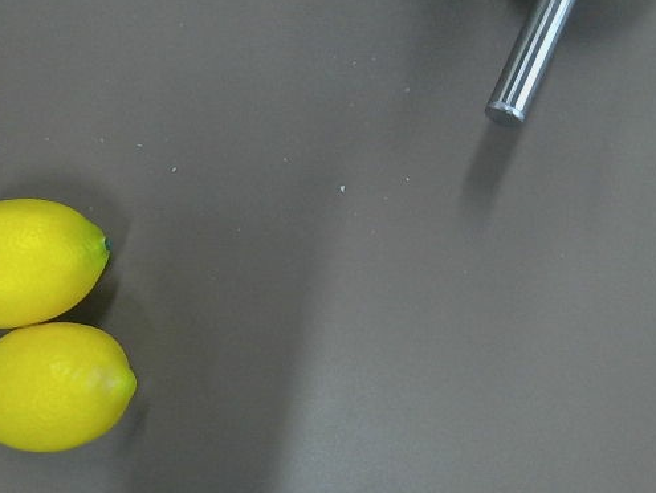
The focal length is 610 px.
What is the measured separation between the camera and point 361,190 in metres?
0.348

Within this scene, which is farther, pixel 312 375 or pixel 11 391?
pixel 312 375

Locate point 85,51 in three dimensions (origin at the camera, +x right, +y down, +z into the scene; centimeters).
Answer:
(-14.1, -11.4, 36.1)

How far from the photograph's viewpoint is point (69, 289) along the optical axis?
1.057 ft

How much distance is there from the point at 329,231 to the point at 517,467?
170 millimetres

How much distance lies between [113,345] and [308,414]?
0.114 metres

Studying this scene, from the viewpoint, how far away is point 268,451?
13.97 inches

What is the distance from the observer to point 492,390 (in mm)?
343

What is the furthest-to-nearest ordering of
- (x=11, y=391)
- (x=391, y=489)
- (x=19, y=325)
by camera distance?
(x=391, y=489), (x=19, y=325), (x=11, y=391)

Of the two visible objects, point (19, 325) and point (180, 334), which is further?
point (180, 334)

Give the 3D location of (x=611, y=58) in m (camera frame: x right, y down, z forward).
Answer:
(0.157, -0.104, 0.334)

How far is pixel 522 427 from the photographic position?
0.341 metres

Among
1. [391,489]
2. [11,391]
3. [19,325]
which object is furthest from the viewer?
[391,489]

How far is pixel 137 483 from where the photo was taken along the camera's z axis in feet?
1.188

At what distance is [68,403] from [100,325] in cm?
6.6

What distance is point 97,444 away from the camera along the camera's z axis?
14.33 inches

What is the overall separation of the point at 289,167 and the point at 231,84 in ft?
0.192

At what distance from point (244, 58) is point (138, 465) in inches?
9.61

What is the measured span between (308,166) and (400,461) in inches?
6.96

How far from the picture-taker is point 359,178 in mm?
348

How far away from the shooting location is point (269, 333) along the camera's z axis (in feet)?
1.161

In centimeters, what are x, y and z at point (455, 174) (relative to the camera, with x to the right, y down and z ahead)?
(7.2, -4.1, 34.3)
